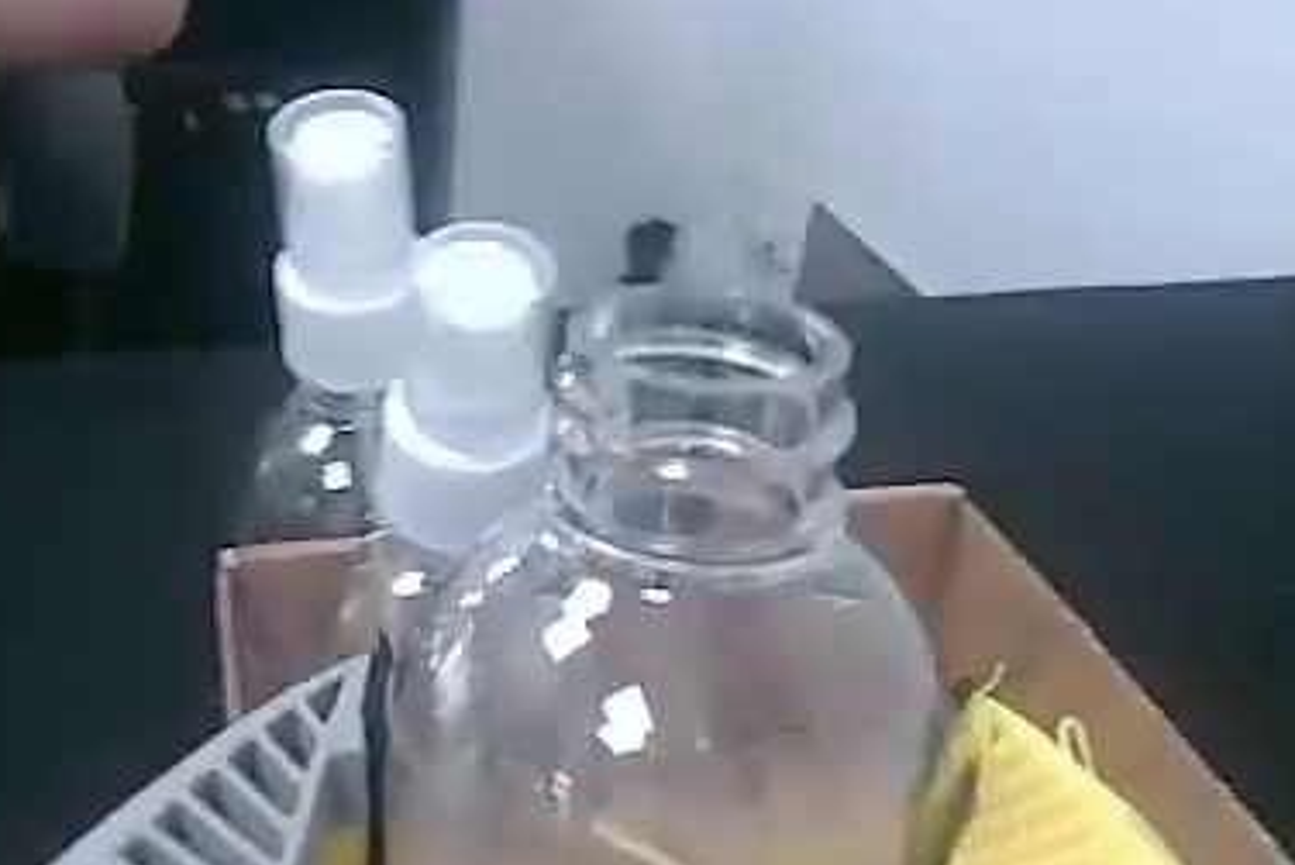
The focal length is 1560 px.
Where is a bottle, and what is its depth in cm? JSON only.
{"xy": [669, 701], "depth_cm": 10.3}
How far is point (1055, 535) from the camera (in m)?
0.439
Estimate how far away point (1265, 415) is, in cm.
51.3
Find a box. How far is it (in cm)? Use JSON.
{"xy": [993, 615], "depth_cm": 31.8}
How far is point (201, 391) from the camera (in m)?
0.464
